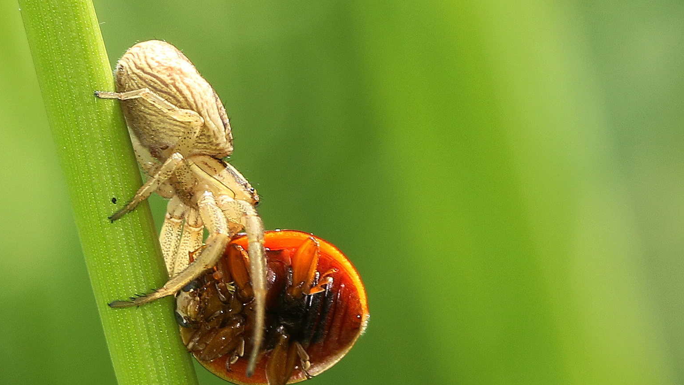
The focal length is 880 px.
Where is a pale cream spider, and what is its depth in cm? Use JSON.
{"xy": [186, 170], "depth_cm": 3.0}
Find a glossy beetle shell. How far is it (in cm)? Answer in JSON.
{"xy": [291, 311], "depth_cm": 2.8}
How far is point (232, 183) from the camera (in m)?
0.031
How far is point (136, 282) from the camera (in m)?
0.022
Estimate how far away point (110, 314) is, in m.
0.022
